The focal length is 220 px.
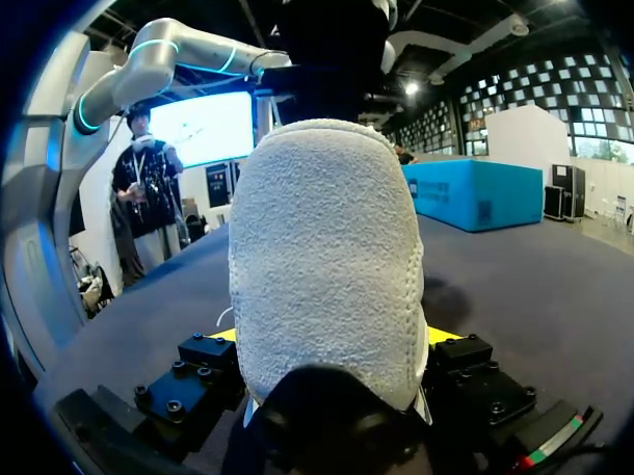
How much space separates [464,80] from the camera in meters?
3.85

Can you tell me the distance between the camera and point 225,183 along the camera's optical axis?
4.29 metres

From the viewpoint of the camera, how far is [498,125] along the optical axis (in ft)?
11.25

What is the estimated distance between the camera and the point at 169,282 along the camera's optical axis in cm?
29.0

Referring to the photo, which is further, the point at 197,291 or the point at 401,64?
the point at 401,64

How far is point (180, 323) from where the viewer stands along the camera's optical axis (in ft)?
0.59

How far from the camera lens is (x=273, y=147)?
67 mm

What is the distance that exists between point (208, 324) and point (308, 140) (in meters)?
0.19

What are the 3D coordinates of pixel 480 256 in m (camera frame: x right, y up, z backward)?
(0.227, -0.024, -0.242)

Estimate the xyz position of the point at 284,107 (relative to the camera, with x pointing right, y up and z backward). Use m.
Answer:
(-0.027, 0.100, -0.147)

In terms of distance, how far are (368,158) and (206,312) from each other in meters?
0.22

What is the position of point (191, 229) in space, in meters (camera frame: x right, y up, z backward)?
(-2.147, 0.157, -3.307)

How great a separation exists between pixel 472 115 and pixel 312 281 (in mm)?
6661

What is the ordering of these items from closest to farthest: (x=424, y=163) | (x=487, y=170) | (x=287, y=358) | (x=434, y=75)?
(x=287, y=358), (x=487, y=170), (x=424, y=163), (x=434, y=75)

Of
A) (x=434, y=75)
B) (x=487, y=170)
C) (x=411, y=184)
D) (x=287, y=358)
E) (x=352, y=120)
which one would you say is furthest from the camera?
(x=434, y=75)

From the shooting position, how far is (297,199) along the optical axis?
6.4 centimetres

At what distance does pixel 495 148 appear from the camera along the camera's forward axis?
3752mm

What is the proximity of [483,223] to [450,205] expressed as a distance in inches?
3.44

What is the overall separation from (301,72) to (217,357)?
0.567 ft

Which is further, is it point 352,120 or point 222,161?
point 222,161

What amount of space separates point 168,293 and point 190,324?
0.11 meters

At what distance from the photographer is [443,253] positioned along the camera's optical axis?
27.7cm

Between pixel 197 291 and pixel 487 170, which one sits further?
pixel 487 170
